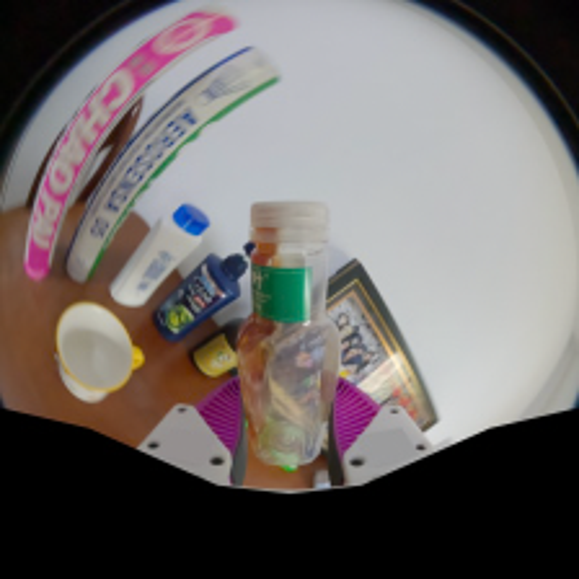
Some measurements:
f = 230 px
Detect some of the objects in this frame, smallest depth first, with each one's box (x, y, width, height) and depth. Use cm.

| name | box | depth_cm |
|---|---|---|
| white bottle with blue cap | [111, 204, 98, 104] | 25.9 |
| dark blue bottle | [153, 253, 95, 88] | 30.5 |
| black framed picture box | [328, 258, 109, 171] | 46.1 |

